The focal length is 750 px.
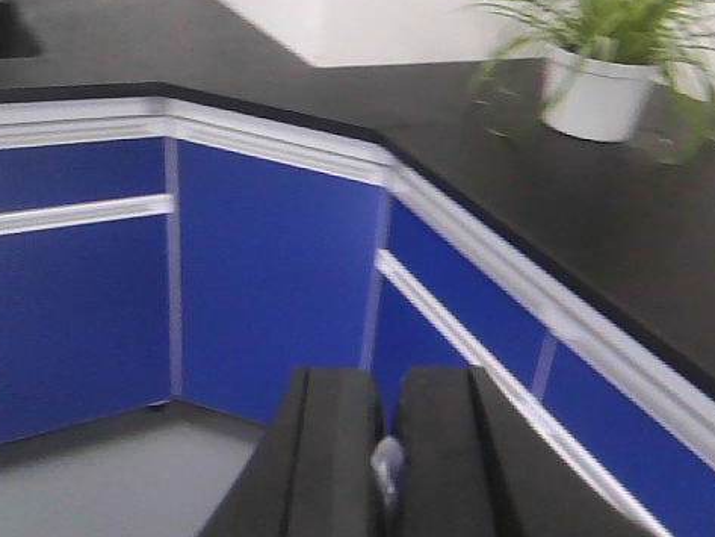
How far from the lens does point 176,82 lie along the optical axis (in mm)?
1143

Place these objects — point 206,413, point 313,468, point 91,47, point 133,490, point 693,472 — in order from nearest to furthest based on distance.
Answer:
point 313,468 → point 693,472 → point 91,47 → point 133,490 → point 206,413

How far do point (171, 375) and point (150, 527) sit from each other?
0.275 meters

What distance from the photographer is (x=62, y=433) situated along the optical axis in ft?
4.737

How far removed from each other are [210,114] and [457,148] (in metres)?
0.392

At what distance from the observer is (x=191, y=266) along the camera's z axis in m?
1.312

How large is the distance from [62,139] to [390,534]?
45.60 inches

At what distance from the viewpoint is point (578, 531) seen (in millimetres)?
75

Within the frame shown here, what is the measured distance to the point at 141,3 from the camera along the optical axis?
1.528 m

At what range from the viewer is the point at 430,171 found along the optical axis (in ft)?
3.240

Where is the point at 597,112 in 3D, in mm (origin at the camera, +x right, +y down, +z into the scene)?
(364, -236, 1107)

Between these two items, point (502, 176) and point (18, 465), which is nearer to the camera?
point (502, 176)

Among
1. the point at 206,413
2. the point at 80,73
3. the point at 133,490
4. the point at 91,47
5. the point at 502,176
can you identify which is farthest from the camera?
the point at 206,413

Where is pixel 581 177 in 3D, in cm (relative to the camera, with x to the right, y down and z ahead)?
(30.6, -12.4, 100.6)

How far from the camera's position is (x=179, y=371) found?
1.438 metres

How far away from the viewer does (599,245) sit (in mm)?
841

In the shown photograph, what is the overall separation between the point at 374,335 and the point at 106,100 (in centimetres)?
56.1

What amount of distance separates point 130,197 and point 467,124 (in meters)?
0.556

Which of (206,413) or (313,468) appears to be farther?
(206,413)

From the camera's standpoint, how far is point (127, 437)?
4.754ft

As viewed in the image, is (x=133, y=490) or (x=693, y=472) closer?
(x=693, y=472)

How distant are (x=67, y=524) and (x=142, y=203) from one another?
54.1 cm

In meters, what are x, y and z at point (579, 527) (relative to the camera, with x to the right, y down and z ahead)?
(0.022, 0.026, 0.076)
